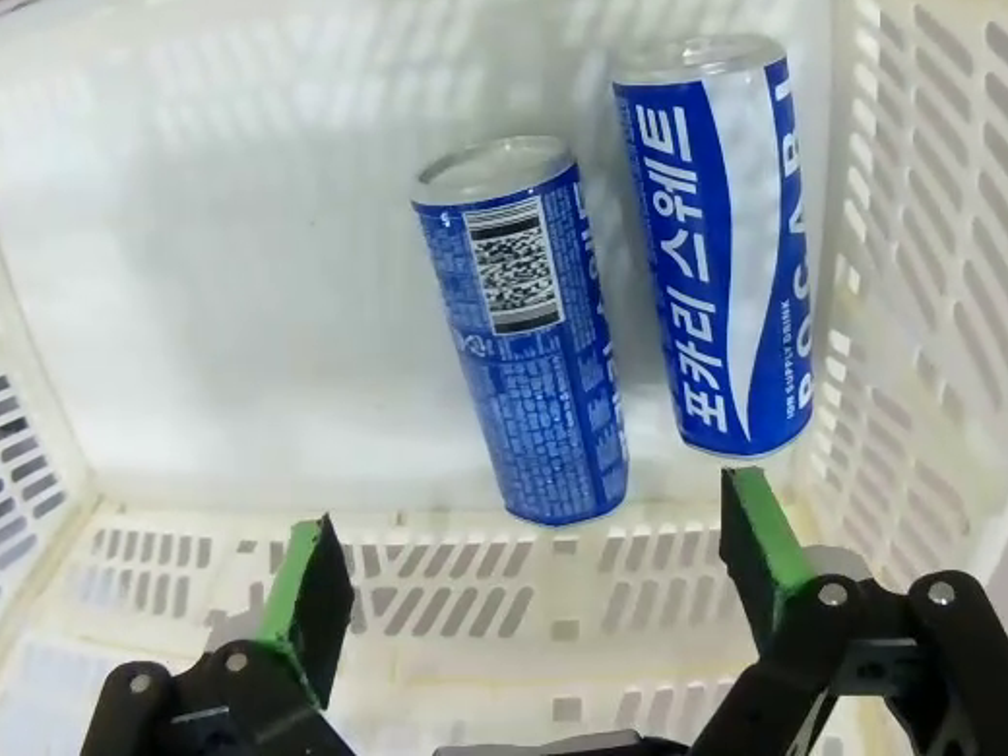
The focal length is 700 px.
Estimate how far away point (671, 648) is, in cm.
23.9
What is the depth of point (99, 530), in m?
0.315
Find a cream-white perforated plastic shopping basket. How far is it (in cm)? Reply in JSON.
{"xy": [169, 347], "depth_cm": 28.3}
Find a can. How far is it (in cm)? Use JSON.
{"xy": [504, 223], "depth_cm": 19.1}
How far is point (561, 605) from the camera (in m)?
0.264
